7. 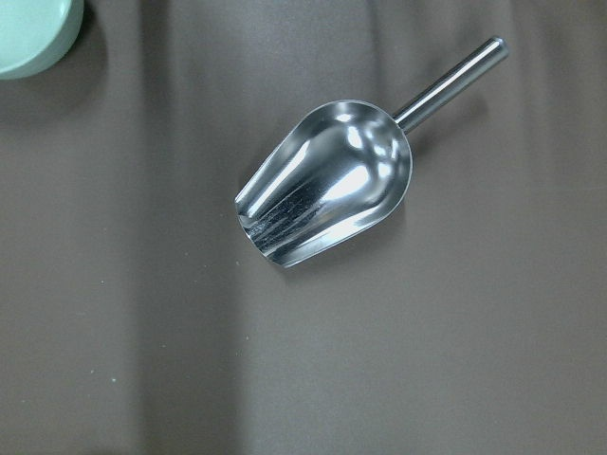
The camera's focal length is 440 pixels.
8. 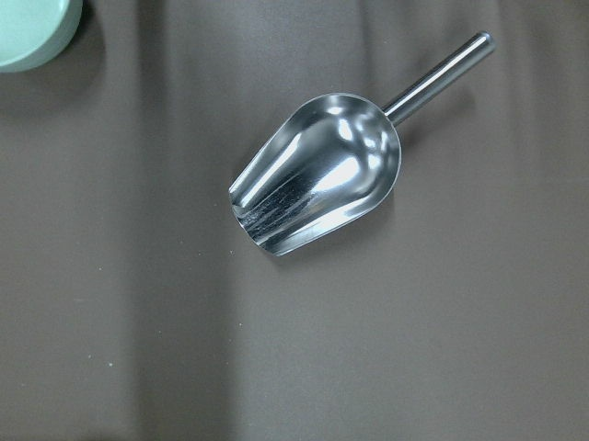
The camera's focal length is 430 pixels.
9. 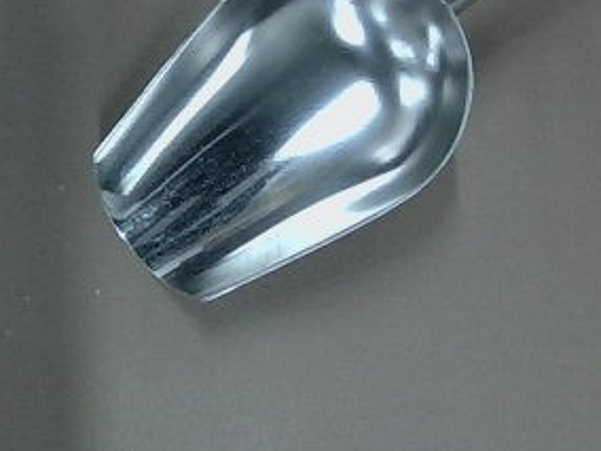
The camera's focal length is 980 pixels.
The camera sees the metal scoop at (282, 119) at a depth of 14.1 in.
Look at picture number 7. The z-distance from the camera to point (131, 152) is 14.6 in.
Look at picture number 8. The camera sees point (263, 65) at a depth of 14.6 in.
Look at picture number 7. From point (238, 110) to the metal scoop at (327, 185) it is 4.0 in.
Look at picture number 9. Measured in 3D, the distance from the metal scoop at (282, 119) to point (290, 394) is 4.2 in.
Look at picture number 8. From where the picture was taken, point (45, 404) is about 14.5 in away.
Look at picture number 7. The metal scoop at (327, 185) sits 13.6 in from the camera.
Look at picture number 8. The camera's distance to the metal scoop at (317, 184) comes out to 13.6 in.
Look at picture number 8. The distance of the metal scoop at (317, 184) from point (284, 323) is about 4.9 in.
